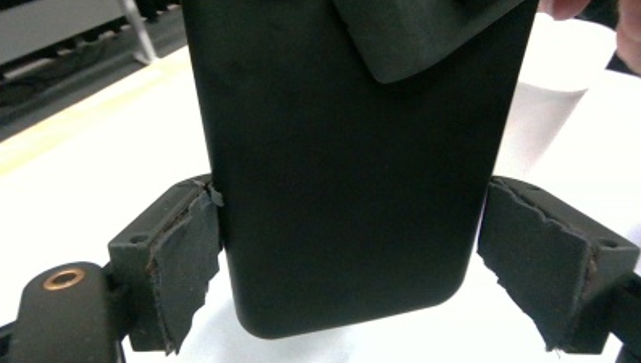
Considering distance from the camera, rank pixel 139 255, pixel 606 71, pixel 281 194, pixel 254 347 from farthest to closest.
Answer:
pixel 606 71
pixel 254 347
pixel 281 194
pixel 139 255

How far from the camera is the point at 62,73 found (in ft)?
5.612

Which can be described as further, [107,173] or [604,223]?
[107,173]

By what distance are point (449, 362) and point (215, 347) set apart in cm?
13.2

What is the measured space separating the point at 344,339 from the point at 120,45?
2170 millimetres

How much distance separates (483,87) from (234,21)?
0.175ft

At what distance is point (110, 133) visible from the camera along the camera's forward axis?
34.6 centimetres

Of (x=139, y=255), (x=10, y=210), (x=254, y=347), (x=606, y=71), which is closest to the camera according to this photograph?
(x=139, y=255)

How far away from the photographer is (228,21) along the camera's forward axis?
0.064 metres

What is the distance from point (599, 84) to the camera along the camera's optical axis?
14.19 inches

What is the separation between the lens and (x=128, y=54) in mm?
1826

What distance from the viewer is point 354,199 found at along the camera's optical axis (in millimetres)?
85

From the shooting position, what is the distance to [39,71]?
1.723 metres

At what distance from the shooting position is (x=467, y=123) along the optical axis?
81 mm

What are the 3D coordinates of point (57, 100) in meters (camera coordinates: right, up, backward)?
(-1.174, 0.360, -1.550)

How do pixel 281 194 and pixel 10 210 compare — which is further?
pixel 10 210

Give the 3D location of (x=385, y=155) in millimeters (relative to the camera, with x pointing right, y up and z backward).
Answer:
(15, 6, -82)

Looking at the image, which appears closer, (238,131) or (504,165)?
(238,131)

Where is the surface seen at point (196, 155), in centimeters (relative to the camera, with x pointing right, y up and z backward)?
(-11.2, 2.3, -31.5)

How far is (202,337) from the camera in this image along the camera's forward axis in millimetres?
205

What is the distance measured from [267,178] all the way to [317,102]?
0.82 inches

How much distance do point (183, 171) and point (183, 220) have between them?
248mm
